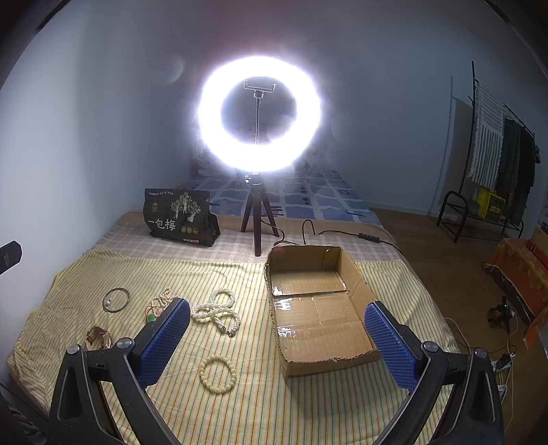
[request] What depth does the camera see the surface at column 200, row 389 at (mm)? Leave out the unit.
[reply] 232
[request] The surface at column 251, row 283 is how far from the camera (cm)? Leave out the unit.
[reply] 43.7
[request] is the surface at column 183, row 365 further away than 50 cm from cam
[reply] no
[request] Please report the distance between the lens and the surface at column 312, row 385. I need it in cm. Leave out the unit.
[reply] 24.8
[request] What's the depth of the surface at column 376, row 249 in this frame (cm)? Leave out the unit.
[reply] 57.6
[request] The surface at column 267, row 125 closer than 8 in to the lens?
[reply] no
